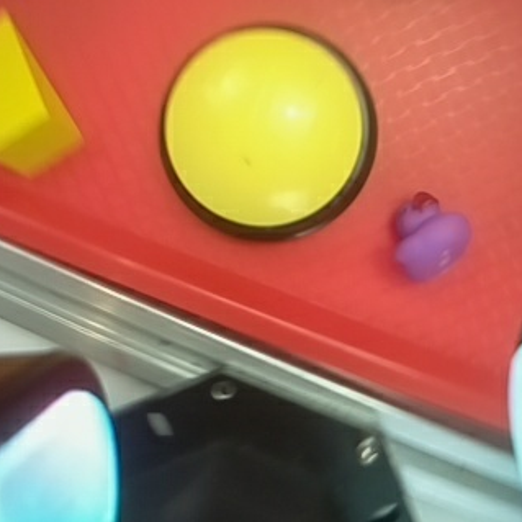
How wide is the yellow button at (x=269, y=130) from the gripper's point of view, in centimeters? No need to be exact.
Close to 8 cm.
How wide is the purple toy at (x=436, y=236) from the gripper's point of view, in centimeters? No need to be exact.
Close to 3 cm.
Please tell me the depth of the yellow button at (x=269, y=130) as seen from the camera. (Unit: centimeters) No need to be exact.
Estimated at 19 cm.
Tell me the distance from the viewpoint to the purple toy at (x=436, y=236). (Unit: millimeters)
It's about 207 mm away.
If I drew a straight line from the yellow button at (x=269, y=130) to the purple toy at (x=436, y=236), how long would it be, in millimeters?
About 76 mm, straight-line.
